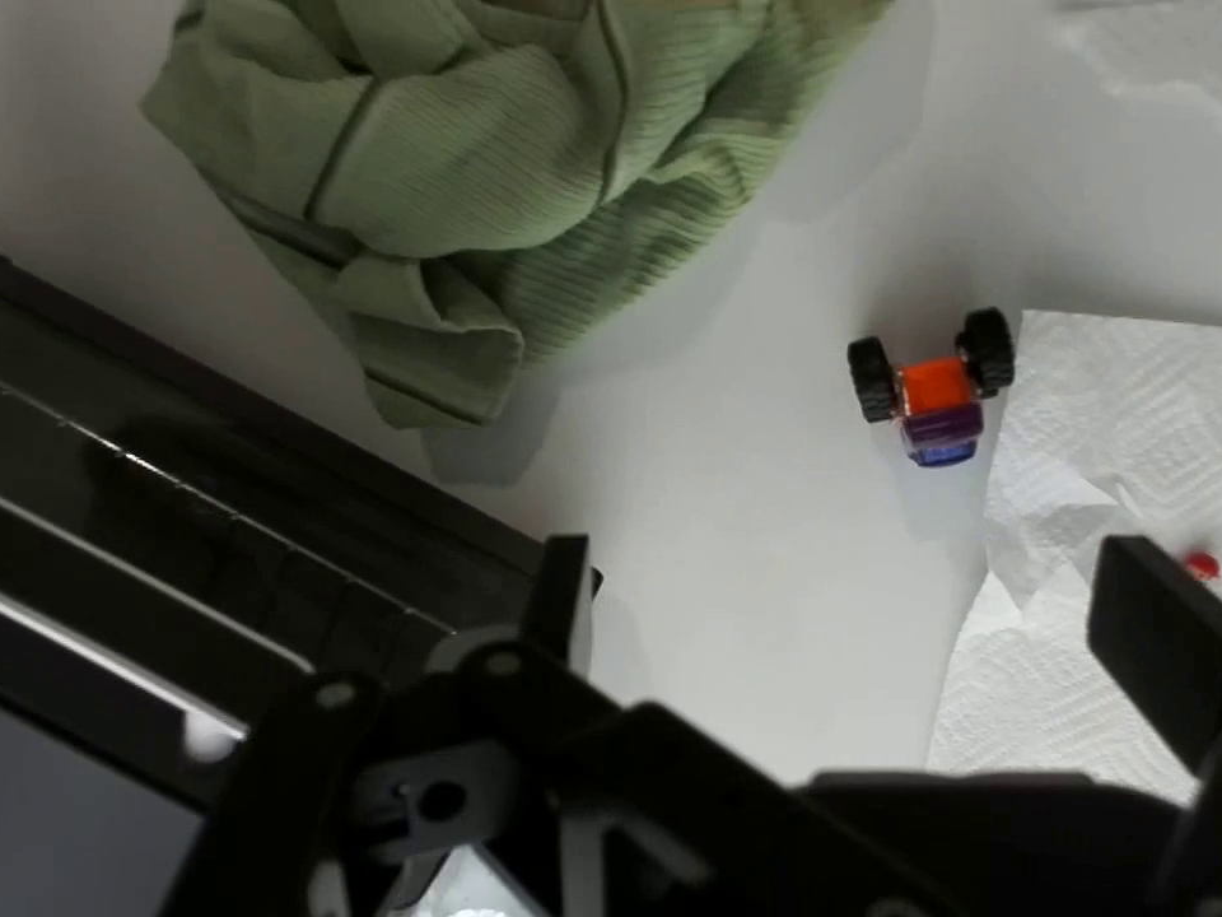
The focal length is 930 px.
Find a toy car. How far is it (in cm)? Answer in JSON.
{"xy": [927, 396], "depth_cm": 32.0}
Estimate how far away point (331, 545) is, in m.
0.35
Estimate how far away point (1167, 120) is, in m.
0.34
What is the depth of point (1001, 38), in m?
0.34
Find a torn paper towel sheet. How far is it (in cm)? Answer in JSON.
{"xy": [1216, 437], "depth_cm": 36.5}
